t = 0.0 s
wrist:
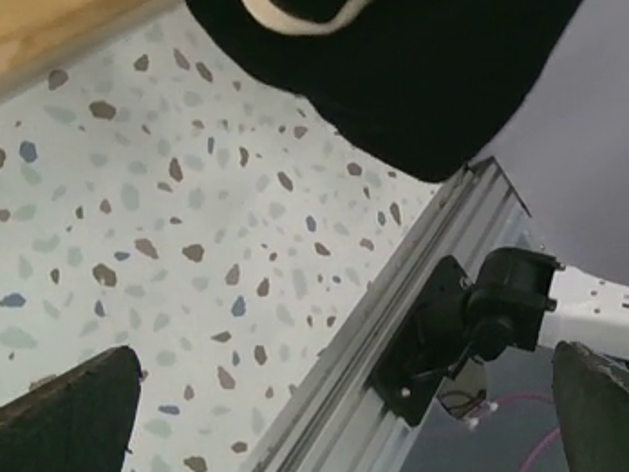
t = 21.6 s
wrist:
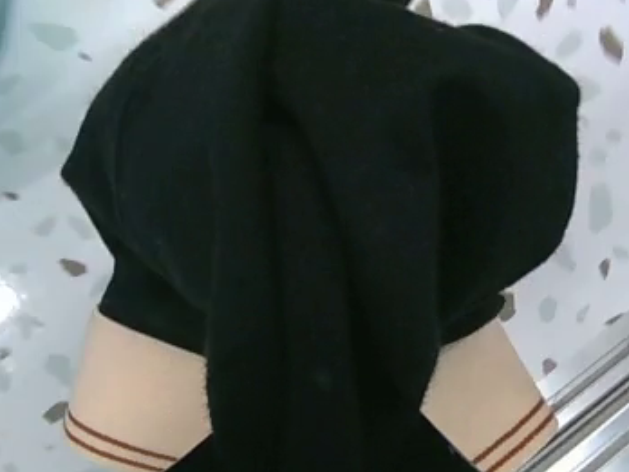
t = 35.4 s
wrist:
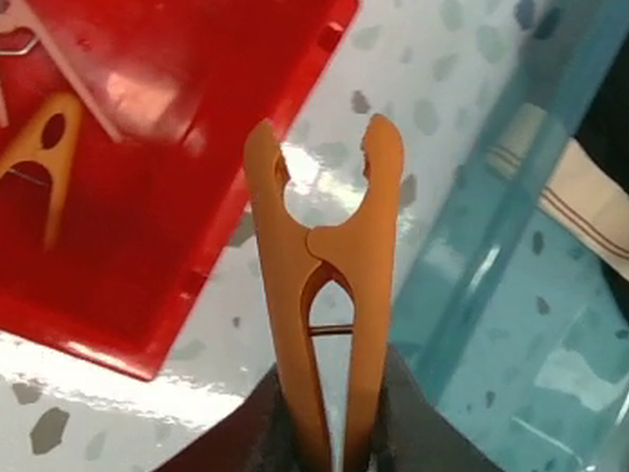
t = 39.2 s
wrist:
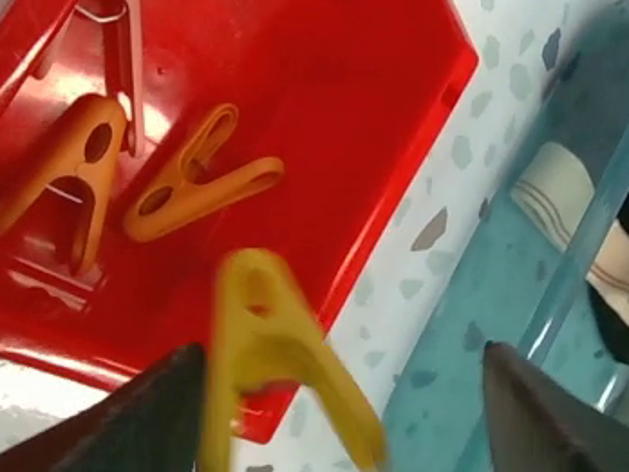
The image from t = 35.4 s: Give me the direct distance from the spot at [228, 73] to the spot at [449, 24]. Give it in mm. 116
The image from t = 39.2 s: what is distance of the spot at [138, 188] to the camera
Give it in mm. 255
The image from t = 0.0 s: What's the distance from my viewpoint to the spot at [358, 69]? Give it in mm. 426
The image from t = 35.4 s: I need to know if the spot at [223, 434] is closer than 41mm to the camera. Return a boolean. false
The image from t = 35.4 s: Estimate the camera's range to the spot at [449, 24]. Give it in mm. 332
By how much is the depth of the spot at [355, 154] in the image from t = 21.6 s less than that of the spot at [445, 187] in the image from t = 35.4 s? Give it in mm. 251
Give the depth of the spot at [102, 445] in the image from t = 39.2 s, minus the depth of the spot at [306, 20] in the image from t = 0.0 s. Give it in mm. -321
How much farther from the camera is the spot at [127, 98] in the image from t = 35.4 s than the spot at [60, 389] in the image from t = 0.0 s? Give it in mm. 161
